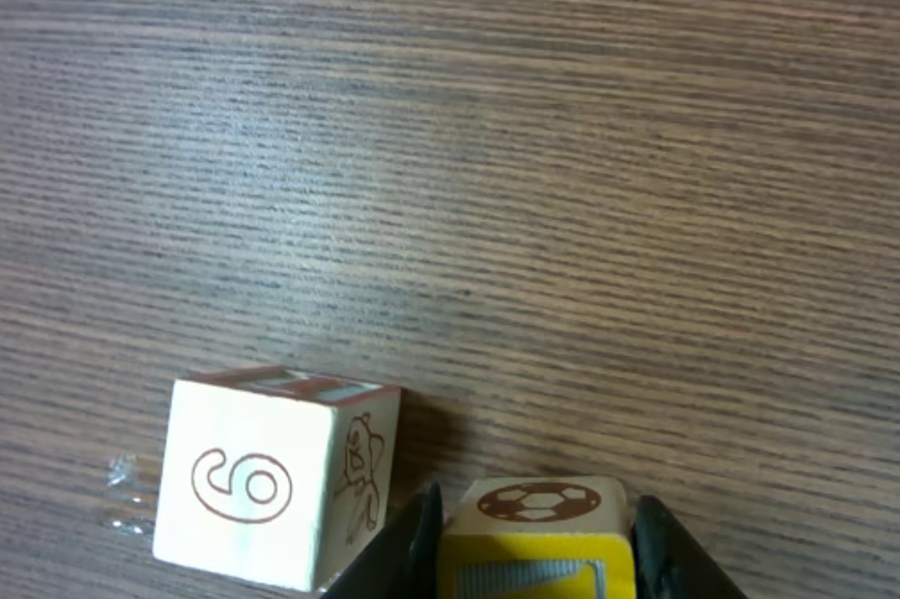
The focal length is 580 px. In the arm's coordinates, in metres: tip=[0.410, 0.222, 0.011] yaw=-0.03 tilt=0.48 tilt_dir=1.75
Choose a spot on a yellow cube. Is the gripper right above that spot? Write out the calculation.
Yellow cube: at (537, 560)
Going straight down, the gripper lands at: (537, 523)
Offset right in the picture: about 0.002 m
Offset up in the picture: about 0.001 m
Picture right, in the arm's axes = (cos(yaw), sin(yaw)) = (cos(-0.03), sin(-0.03)) = (1.000, -0.030)
Picture up, in the arm's axes = (-sin(yaw), cos(yaw)) = (0.030, 1.000)
Move = offset right * picture right + offset up * picture up = 0.002 * (1.000, -0.030) + 0.001 * (0.030, 1.000) = (0.002, 0.001) m
New position = tip + move = (0.410, 0.222) + (0.002, 0.001) = (0.412, 0.223) m
Distance to move = sqrt(0.002^2 + 0.001^2) = 0.002 m
Lined up (within 0.02 m)? 0.002 < 0.02, so yes
